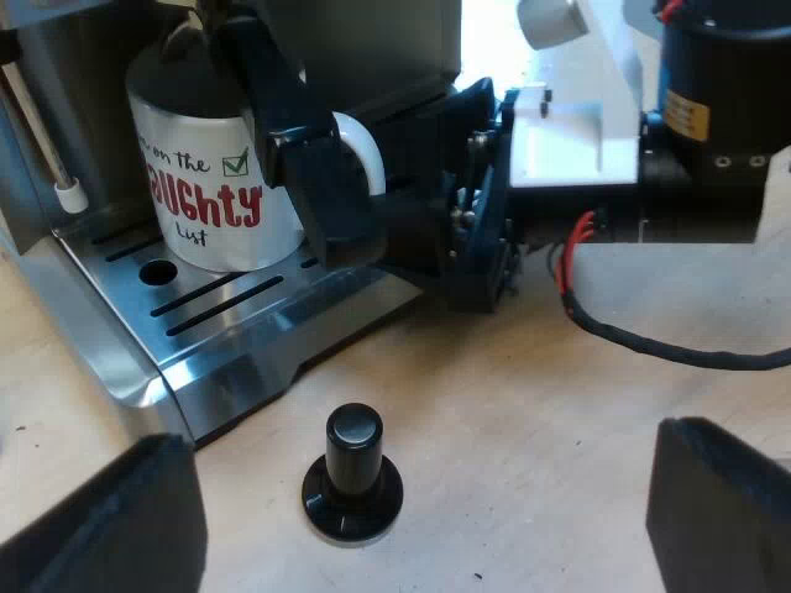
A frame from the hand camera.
[request] How much distance separates the camera from the tamper near (354, 476)?
A: 49 cm
B: 34 cm
[reply] B
[request] how wide would u say the tamper near (354, 476) is
A: 2 cm
B: 3 cm
C: 5 cm
D: 6 cm
[reply] C
[request] Checking: how far is the pale wooden table near (532, 408) from the tamper near (354, 476)?
A: 13 cm
B: 23 cm
[reply] A
